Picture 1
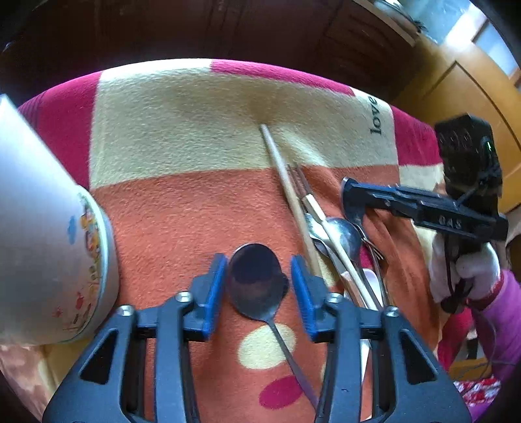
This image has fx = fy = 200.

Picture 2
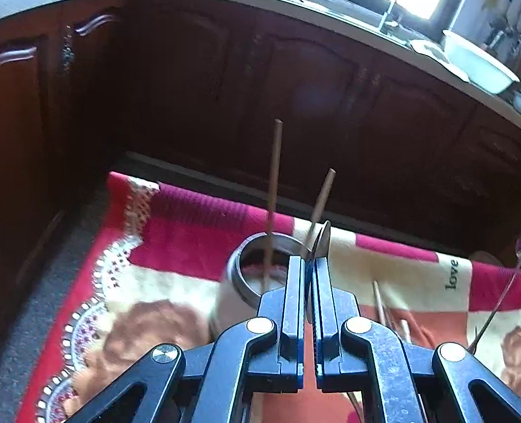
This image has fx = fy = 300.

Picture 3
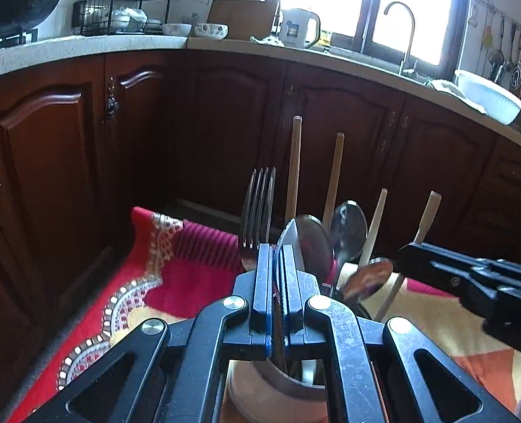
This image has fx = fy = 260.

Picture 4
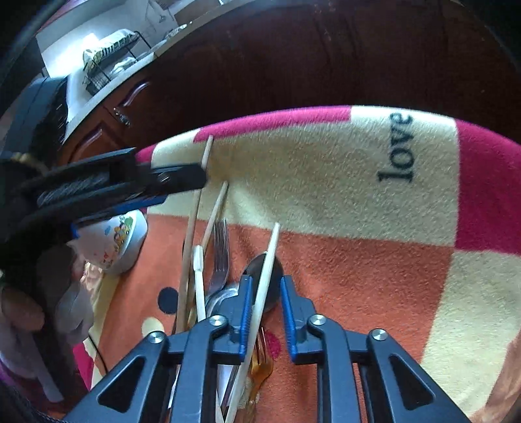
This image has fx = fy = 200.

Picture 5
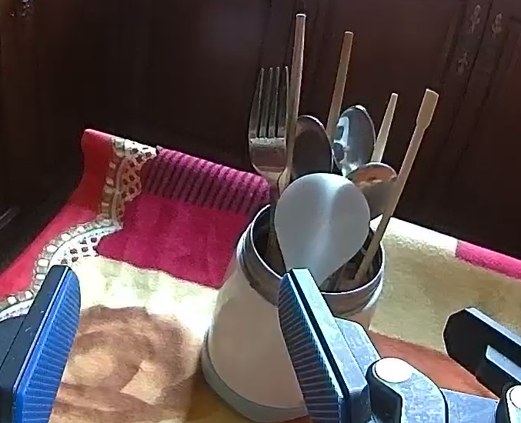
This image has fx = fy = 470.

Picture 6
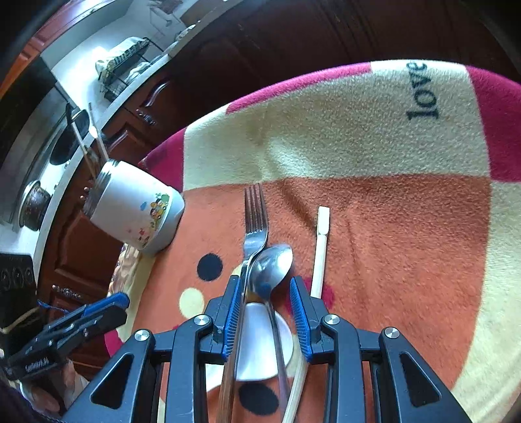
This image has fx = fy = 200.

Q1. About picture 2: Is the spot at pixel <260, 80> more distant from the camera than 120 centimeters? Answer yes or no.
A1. No.

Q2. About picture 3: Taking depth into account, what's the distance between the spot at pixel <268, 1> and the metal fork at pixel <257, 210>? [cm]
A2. They're about 154 centimeters apart.

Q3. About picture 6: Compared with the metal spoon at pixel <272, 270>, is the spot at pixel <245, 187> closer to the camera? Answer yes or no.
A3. No.

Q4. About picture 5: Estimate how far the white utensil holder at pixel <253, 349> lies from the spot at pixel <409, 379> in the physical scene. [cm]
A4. 20 centimeters or so.

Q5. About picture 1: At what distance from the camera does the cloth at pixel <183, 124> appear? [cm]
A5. Approximately 13 centimeters.

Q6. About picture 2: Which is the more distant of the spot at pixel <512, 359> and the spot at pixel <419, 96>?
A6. That would be the spot at pixel <419, 96>.

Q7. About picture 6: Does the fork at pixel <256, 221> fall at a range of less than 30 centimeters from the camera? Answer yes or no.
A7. Yes.

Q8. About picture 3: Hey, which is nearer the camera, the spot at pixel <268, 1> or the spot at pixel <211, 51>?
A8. Pretty sure it's the spot at pixel <211, 51>.

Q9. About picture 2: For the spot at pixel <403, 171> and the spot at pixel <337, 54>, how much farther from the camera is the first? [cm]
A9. Something like 23 centimeters.

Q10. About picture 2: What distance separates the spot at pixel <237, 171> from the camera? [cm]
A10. I'd estimate 121 centimeters.

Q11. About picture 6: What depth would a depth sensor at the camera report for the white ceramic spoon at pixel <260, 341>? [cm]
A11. 12 centimeters, roughly.

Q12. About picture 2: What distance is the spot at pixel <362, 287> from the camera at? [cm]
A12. It's roughly 42 centimeters from the lens.

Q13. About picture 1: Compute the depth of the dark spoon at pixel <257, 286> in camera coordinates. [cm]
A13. It's 12 centimeters away.

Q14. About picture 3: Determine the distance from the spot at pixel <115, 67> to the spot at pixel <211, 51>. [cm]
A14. Looks like 38 centimeters.

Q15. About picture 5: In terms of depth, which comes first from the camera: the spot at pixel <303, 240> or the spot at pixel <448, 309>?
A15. Looks like the spot at pixel <303, 240>.

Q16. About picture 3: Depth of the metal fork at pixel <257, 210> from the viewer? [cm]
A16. About 15 centimeters.

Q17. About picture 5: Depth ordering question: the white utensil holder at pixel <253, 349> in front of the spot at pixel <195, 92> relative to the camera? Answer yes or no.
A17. Yes.

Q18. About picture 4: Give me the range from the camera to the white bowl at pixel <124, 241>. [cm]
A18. 21 centimeters or so.

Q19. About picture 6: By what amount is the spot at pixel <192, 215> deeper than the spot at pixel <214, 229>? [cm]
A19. Something like 4 centimeters.

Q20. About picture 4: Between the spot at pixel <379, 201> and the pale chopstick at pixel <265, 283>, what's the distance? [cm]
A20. My estimate is 9 centimeters.

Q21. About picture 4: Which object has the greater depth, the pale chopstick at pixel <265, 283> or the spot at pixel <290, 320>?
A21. It's the pale chopstick at pixel <265, 283>.

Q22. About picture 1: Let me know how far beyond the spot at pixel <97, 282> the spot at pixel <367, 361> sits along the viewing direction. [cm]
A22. That's about 4 centimeters.

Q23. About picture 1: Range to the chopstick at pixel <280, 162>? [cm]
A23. 16 centimeters, roughly.

